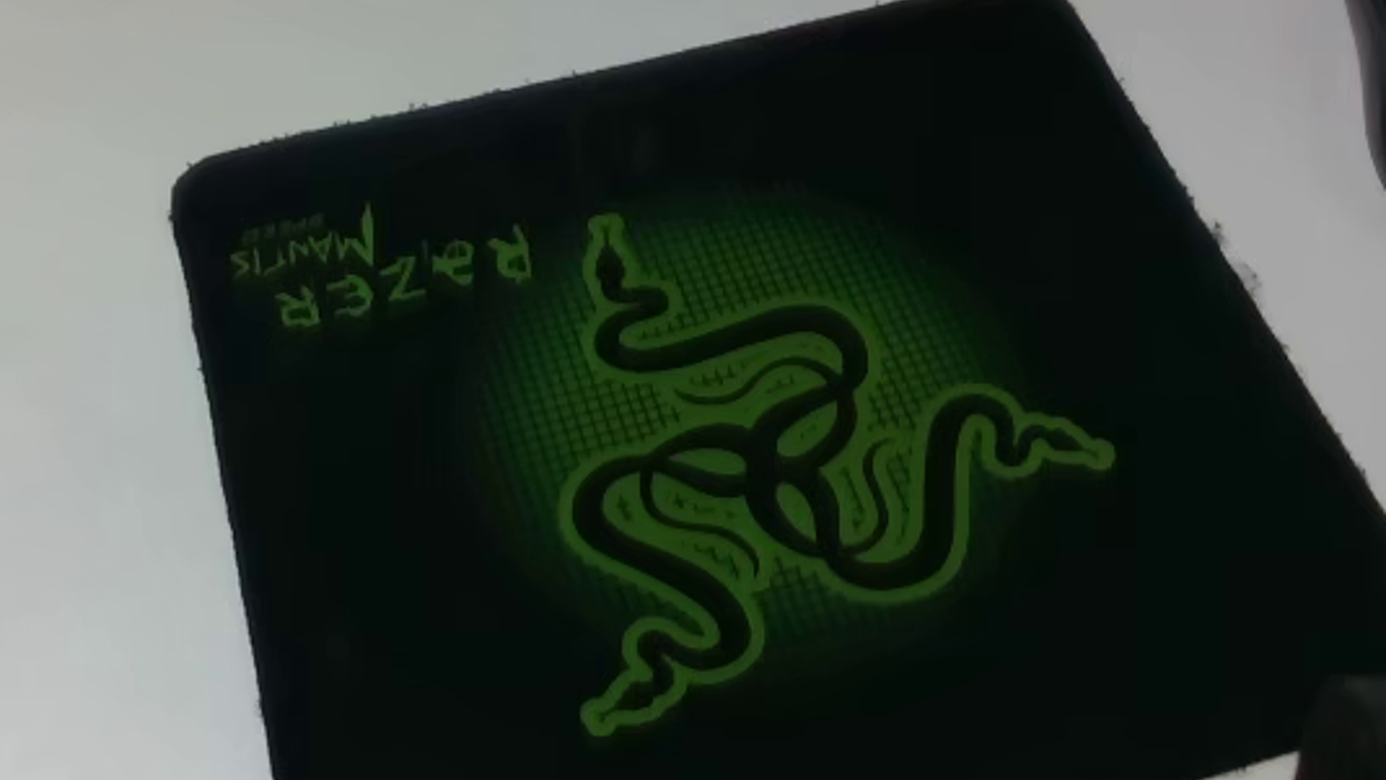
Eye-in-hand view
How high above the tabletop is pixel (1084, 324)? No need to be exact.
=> 0 cm.
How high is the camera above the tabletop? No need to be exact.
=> 35 cm.
